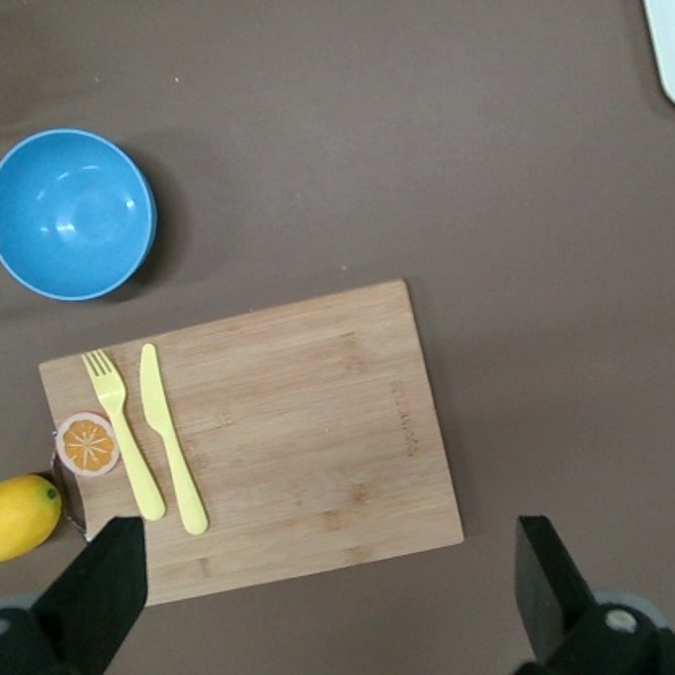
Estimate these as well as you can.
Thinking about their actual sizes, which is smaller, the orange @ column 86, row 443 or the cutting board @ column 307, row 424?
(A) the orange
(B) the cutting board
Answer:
A
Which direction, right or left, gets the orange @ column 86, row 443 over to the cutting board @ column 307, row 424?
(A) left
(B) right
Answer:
B
